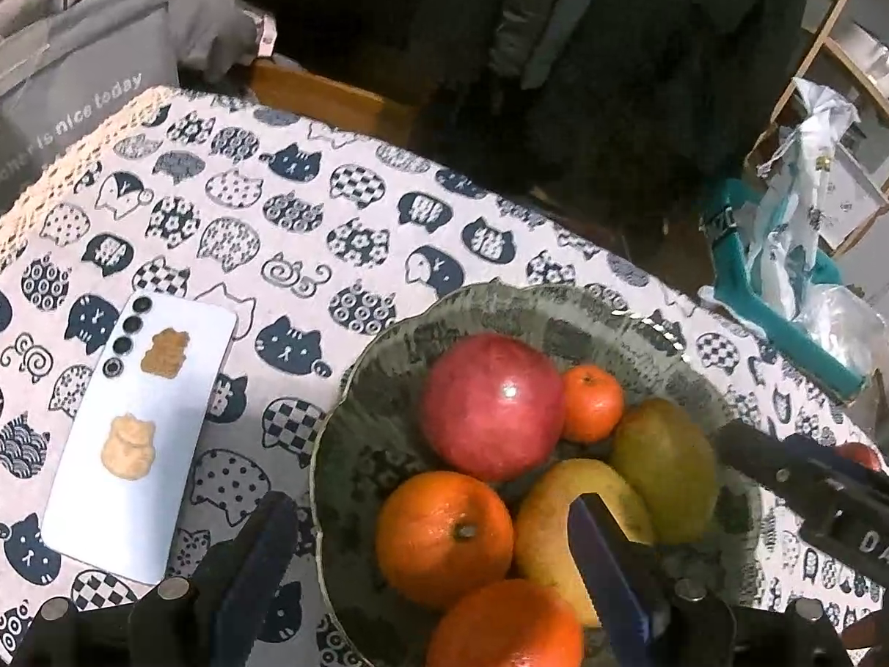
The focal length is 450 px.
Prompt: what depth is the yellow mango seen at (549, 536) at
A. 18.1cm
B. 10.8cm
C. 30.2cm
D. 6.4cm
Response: A

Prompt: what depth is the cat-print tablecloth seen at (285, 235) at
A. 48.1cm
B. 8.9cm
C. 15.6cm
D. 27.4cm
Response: D

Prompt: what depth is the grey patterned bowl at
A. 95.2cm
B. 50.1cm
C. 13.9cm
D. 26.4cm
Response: D

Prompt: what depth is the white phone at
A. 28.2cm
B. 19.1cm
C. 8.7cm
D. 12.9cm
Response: B

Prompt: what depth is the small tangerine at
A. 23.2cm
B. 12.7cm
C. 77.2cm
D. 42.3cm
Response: A

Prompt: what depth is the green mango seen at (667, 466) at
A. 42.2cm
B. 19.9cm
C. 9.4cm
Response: B

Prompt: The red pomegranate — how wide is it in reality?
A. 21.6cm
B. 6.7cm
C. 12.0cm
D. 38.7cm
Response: B

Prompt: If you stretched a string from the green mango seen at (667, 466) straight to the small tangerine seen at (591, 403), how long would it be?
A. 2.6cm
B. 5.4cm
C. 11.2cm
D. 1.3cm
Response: B

